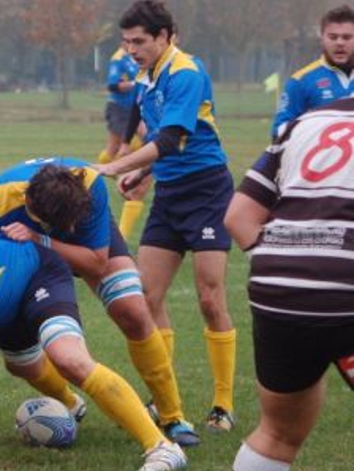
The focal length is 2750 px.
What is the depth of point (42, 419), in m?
13.633
